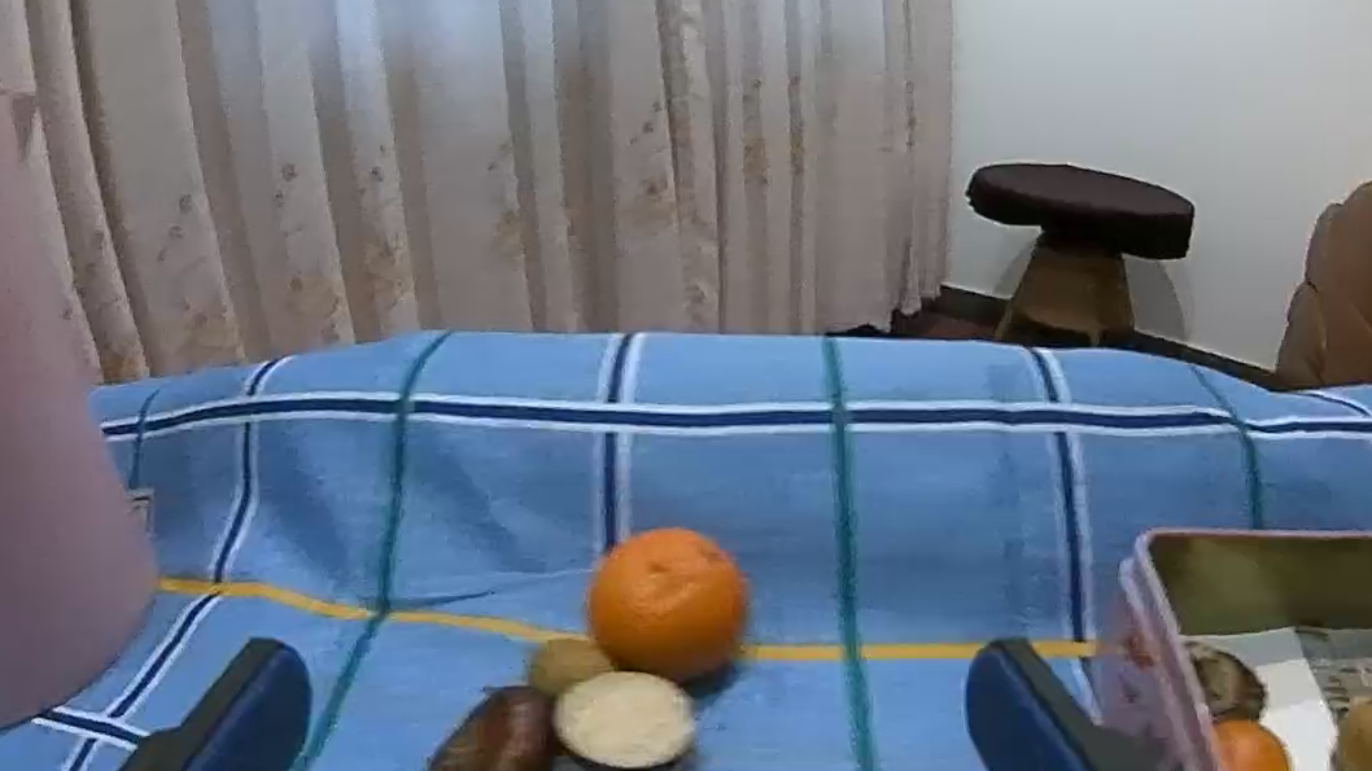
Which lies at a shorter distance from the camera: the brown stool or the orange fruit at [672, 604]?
orange fruit
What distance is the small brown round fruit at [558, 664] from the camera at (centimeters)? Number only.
20.9
